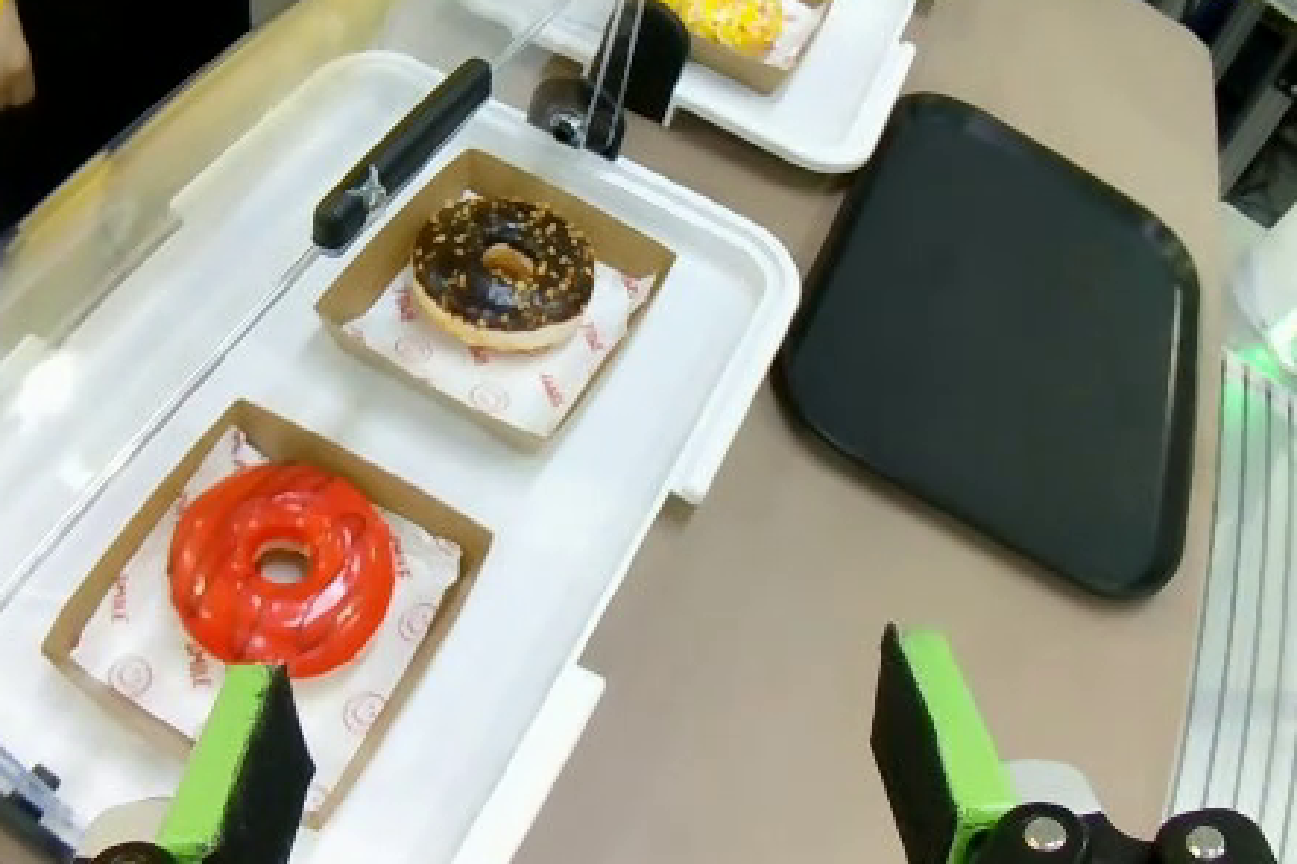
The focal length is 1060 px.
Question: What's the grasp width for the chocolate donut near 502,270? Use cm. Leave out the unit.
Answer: 9.0

